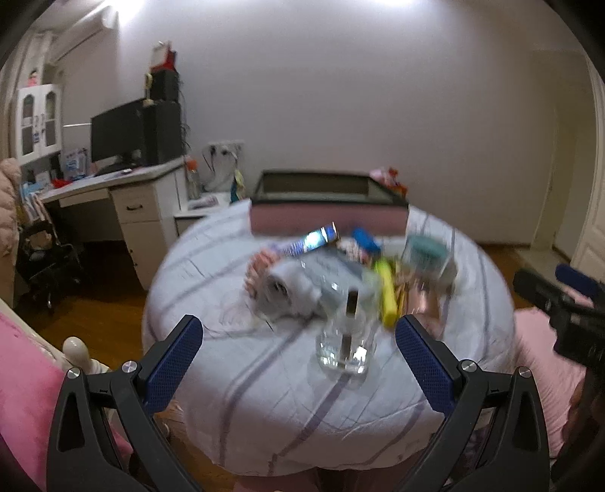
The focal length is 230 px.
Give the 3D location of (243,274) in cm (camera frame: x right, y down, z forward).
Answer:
(-6.3, 3.1, 27.4)

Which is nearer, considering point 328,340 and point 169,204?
point 328,340

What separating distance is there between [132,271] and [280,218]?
1596 mm

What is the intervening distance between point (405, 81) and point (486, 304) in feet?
5.308

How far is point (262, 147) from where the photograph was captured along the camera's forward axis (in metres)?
1.372

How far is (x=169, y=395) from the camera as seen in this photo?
0.068 m

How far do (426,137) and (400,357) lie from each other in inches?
67.59

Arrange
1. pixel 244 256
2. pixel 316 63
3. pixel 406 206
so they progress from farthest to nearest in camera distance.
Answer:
pixel 316 63
pixel 406 206
pixel 244 256

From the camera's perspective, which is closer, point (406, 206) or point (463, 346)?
point (463, 346)

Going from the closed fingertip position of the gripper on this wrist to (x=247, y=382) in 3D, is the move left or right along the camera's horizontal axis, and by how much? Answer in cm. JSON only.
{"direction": "left", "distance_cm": 3.8}

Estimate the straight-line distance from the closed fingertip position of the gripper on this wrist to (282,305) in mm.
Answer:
88

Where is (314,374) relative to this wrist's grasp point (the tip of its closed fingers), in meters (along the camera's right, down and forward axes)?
(0.014, 0.062, 0.031)

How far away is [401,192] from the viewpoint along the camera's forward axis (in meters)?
1.335

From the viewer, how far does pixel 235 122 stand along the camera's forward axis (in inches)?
50.34

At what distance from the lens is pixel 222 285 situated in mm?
256

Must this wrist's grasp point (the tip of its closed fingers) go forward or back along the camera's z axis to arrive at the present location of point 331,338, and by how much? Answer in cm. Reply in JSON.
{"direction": "forward", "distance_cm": 6.3}

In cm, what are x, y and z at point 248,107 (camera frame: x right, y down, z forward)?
(-29.5, -87.9, 123.4)

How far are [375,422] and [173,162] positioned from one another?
1.380 metres

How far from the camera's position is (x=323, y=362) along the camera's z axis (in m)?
0.172

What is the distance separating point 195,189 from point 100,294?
1012mm

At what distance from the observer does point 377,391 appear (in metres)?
0.145

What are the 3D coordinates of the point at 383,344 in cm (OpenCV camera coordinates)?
(7.7, 8.4, 18.5)

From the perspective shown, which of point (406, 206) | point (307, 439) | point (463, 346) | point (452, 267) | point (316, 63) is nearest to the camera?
point (307, 439)

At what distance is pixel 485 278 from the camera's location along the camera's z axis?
262mm

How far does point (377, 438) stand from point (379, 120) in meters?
1.621

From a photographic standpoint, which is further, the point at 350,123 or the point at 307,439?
the point at 350,123

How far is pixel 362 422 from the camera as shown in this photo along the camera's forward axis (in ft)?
0.417
